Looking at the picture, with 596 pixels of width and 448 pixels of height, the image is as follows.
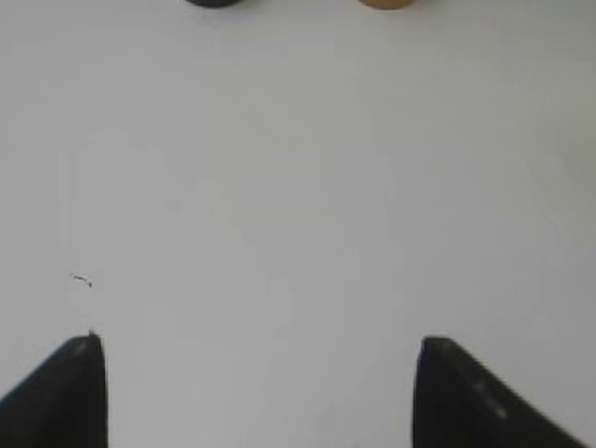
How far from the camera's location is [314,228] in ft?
1.354

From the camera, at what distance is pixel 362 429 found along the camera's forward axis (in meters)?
0.341

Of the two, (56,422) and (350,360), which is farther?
(350,360)

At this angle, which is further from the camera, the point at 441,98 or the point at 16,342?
the point at 441,98

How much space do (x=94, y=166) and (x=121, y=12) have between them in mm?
159

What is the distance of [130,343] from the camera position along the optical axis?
0.361 meters

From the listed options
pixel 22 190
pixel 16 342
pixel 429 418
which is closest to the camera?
pixel 429 418

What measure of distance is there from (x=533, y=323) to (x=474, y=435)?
303 millimetres

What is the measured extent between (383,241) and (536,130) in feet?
0.467

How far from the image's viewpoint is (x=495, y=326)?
1.243 feet

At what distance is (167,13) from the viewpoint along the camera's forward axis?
21.01 inches

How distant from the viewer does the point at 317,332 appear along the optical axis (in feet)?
1.218

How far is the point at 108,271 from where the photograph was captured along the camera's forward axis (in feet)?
1.271

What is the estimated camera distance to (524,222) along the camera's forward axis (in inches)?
16.66

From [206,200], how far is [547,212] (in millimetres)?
201

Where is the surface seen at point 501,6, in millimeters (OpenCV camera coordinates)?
(157, -168, 557)

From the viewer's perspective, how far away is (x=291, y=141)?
456 millimetres

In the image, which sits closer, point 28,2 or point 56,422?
point 56,422

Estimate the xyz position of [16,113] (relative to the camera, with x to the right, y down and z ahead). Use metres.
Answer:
(-0.187, -0.074, 0.457)

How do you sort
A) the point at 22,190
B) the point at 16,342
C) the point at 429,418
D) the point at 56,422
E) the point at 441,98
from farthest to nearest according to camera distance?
the point at 441,98
the point at 22,190
the point at 16,342
the point at 429,418
the point at 56,422

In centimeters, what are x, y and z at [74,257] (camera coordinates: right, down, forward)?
(-12.6, 1.9, 39.2)

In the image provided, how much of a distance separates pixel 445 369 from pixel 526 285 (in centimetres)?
30.5

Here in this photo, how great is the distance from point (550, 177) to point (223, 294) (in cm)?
21.5
